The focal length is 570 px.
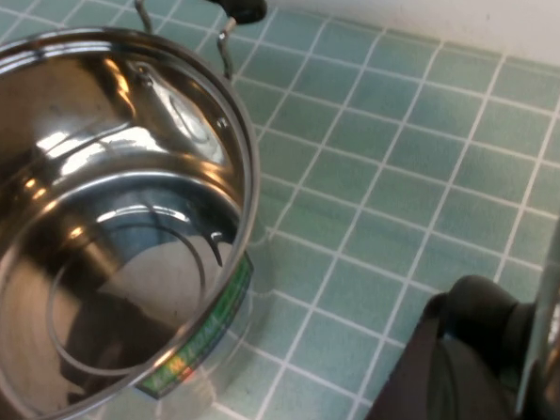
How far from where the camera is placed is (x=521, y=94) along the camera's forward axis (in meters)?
0.43

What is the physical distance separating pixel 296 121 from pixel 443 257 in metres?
0.16

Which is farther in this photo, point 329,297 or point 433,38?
point 433,38

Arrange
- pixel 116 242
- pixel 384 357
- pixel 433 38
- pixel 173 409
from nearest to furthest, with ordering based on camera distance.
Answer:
1. pixel 173 409
2. pixel 384 357
3. pixel 116 242
4. pixel 433 38

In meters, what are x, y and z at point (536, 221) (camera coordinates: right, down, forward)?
(0.166, 0.007, 0.375)

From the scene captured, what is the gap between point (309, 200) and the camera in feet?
1.34

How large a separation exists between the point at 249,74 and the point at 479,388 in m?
0.41

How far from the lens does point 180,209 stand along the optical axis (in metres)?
0.41

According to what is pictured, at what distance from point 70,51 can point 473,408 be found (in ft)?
1.10

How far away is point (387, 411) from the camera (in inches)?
12.84

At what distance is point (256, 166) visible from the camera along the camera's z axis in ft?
0.91

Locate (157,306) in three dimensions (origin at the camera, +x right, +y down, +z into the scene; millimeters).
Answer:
(-82, 65, 380)

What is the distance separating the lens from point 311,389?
34.0 cm

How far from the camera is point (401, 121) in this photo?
431 mm

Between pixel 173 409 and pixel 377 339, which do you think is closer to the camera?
pixel 173 409

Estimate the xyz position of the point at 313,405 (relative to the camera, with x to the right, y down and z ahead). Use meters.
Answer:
(0.020, 0.116, 0.336)

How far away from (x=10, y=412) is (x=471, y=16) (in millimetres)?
419

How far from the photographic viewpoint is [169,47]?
330 millimetres

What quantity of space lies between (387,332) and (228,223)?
0.421ft

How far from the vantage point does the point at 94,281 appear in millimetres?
396

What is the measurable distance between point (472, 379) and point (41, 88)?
0.35 m

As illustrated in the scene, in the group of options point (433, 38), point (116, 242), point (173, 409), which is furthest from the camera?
point (433, 38)

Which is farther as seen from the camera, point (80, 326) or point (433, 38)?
point (433, 38)
